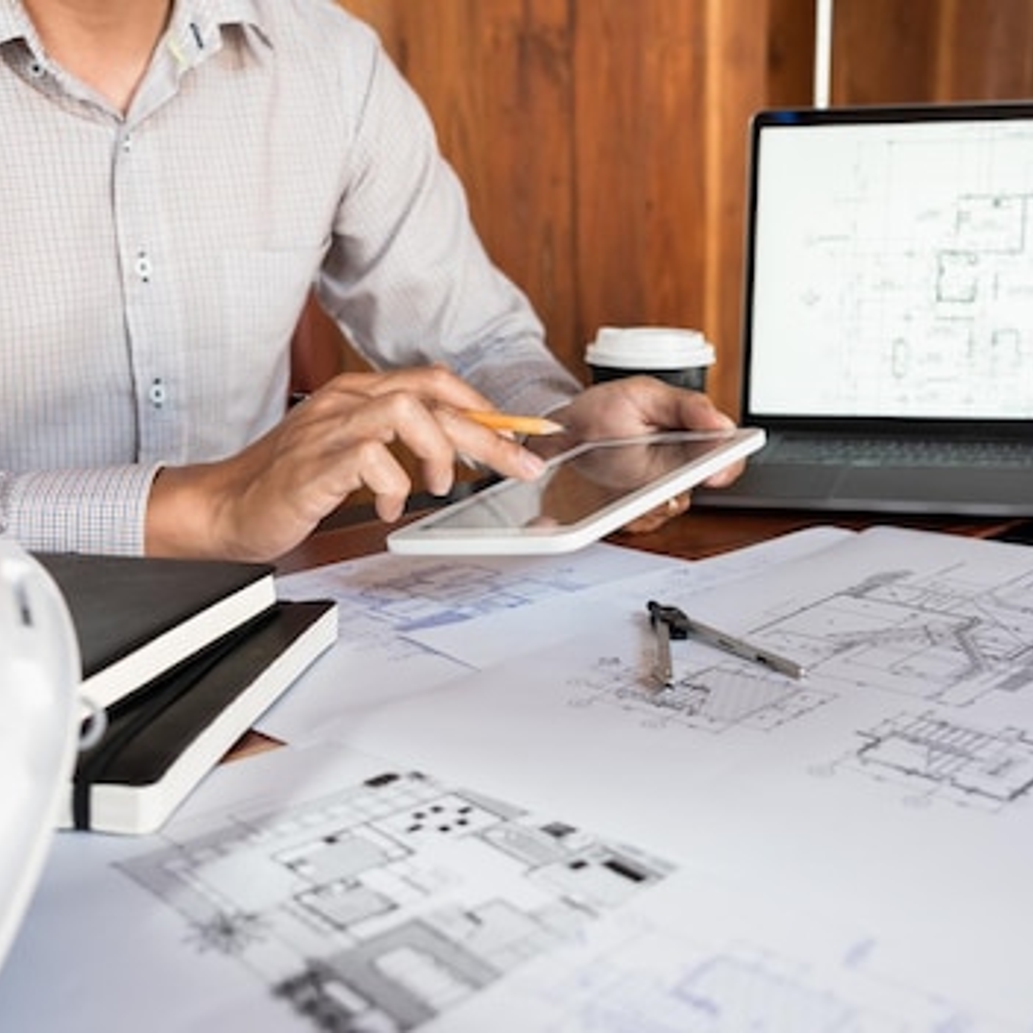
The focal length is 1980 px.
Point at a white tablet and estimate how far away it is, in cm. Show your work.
Position in the image: (576, 494)
Endpoints: (391, 550), (764, 435)
Apparent size = √((764 − 391)² + (550 − 435)²) = 390 px
Physical size ≈ 20.0 cm
Depth = focal length × physical size / apparent size = 1980 × 20.0 / 390 = 101.5 cm
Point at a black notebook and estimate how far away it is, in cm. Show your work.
Position in the image: (192, 720)
Endpoints: (63, 826), (333, 603)
Apparent size = √((333 − 63)² + (826 − 603)²) = 350 px
Physical size ≈ 14.7 cm
Depth = focal length × physical size / apparent size = 1980 × 14.7 / 350 = 83.2 cm
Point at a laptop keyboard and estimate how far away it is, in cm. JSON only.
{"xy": [981, 456], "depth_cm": 130.3}
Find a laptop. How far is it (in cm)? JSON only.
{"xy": [1005, 312], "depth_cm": 134.1}
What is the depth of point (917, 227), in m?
1.352
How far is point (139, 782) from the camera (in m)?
0.784
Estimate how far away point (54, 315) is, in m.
1.291
